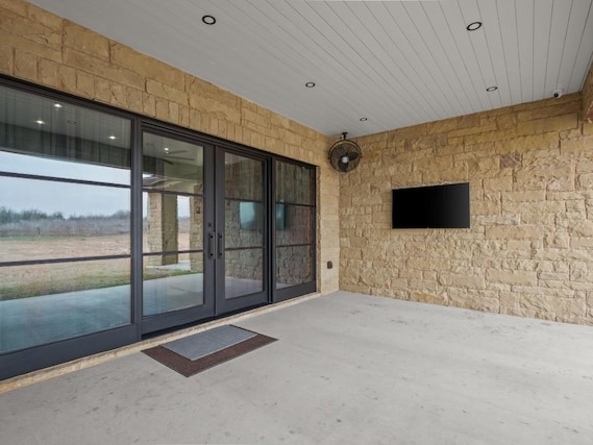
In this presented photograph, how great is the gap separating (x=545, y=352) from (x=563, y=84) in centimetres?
302

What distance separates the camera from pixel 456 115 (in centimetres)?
465

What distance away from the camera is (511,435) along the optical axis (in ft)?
5.93

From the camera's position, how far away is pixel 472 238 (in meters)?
4.54

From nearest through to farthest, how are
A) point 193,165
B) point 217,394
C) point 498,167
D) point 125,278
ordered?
point 217,394 → point 125,278 → point 193,165 → point 498,167

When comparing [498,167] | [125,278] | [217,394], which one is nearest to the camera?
[217,394]

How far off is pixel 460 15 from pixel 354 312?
11.5 feet

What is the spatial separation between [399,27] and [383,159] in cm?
288

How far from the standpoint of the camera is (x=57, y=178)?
2480 millimetres

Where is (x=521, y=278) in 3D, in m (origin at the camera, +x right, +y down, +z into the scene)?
(3.00, 0.75, 4.19)

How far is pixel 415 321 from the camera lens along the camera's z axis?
3.96 meters

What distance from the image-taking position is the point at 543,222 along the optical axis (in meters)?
4.07

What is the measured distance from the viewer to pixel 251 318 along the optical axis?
3.97 meters

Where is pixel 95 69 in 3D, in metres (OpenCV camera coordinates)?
(-1.75, -1.33, 2.56)

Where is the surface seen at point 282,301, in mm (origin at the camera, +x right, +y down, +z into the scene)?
(-218, 1222, 4675)

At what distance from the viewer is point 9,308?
2247 millimetres

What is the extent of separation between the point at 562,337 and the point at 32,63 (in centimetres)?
561

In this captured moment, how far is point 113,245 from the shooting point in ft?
9.17

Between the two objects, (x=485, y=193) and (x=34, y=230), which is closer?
(x=34, y=230)

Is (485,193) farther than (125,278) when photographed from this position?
Yes

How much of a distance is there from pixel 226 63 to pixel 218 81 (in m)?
0.46

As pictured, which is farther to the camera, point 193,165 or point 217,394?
point 193,165

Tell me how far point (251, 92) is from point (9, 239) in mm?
2847
